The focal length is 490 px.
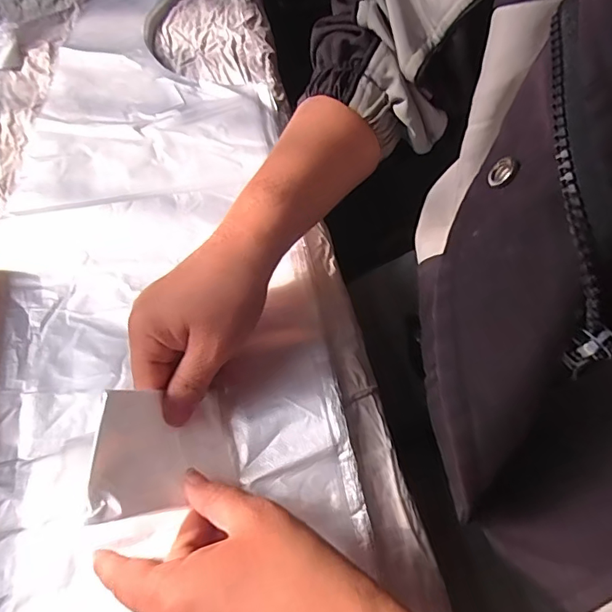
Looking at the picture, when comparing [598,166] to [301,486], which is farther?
[301,486]

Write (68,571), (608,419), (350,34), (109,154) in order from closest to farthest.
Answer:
(608,419)
(68,571)
(350,34)
(109,154)

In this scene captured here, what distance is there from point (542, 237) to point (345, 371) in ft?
0.660

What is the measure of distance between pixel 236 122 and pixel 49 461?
28.7cm

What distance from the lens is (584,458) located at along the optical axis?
0.185 metres

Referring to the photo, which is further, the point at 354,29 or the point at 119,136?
the point at 119,136

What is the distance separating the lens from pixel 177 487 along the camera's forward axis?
0.262m

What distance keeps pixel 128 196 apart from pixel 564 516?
1.118ft

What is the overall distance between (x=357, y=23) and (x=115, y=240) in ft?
0.741

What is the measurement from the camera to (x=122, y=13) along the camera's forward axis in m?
0.478

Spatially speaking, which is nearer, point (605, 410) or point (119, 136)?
point (605, 410)

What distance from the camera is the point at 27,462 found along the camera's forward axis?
292 mm

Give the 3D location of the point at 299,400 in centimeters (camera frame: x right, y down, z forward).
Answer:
(-0.4, 5.6, 30.3)

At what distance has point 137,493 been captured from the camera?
253mm

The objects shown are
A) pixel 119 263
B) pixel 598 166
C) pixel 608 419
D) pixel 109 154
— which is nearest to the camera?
pixel 598 166

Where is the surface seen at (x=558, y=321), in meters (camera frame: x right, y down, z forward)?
(0.071, 0.004, 0.138)

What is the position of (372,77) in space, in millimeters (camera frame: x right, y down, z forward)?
(43, -150, 304)

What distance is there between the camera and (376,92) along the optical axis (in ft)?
1.007

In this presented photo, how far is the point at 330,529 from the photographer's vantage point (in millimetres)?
275

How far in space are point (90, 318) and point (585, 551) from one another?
0.298 metres

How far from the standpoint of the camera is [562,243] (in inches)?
5.08

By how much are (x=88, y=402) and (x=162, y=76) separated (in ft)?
0.983

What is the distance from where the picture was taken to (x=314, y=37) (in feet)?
1.060
